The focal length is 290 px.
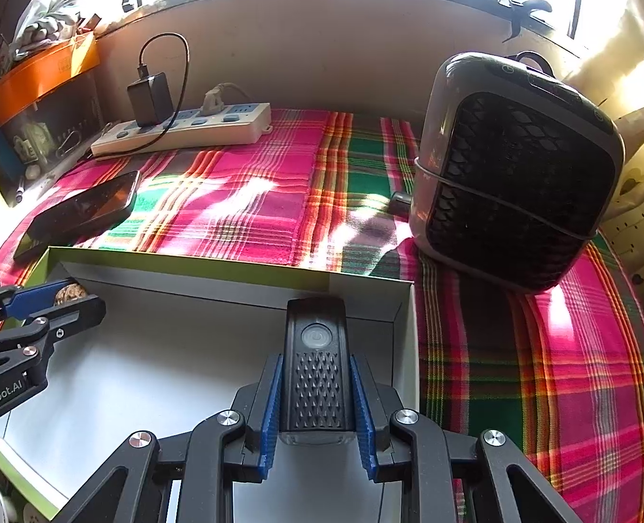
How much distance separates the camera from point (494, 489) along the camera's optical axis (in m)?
0.042

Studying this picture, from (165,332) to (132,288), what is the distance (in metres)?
0.046

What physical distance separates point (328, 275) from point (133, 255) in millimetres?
108

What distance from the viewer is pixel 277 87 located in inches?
15.35

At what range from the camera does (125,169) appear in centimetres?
28.3

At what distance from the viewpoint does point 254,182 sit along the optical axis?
242 mm

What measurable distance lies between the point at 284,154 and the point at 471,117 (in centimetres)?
20.2

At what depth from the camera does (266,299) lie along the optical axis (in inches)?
5.80

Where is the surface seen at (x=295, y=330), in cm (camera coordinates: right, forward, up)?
(-1.1, 12.1, -2.9)

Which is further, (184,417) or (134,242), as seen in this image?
(134,242)

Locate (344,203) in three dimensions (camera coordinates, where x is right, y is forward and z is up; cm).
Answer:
(1.8, 22.5, 4.5)

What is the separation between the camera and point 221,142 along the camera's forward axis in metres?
0.293

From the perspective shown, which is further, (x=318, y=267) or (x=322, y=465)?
(x=318, y=267)

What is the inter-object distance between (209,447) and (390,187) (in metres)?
0.233

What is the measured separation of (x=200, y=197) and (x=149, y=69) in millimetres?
384

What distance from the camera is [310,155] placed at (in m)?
0.279

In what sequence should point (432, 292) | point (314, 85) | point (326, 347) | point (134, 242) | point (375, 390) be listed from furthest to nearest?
1. point (314, 85)
2. point (134, 242)
3. point (432, 292)
4. point (326, 347)
5. point (375, 390)

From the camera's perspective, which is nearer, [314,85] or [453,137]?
[453,137]

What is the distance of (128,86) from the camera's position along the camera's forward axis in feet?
0.846

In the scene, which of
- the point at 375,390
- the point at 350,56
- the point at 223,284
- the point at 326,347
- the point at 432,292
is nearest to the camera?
the point at 375,390

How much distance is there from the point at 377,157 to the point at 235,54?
0.292 metres

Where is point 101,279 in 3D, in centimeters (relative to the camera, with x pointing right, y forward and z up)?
(-15.1, 16.0, -0.9)

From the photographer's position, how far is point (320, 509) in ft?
0.297
